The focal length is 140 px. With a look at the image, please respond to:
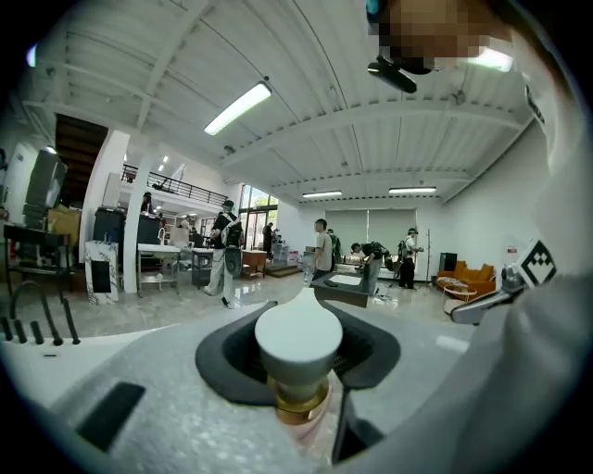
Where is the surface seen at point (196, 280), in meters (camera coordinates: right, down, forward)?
(-2.139, 1.011, 2.527)

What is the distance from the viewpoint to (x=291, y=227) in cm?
596.1

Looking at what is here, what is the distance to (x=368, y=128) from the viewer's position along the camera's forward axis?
1744 mm

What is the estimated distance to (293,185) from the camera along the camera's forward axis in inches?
164.31

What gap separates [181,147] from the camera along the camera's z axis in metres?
2.018

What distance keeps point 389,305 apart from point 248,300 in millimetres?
2653

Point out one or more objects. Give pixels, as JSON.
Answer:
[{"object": "white cap", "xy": [298, 334]}]

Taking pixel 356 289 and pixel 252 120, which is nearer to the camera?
pixel 356 289

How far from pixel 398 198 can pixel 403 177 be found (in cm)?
198.1

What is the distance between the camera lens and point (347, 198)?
5.088 meters

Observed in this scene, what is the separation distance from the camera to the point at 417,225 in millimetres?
3978

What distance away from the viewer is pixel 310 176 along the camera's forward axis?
143.08 inches

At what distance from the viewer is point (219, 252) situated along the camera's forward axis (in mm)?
2080

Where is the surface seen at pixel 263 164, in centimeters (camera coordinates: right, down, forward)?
(-82.2, -167.9, 317.1)

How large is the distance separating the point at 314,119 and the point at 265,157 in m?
1.540

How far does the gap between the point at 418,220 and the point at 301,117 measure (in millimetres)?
4895

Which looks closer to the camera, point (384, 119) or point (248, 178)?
point (384, 119)

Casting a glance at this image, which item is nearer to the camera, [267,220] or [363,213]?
[363,213]
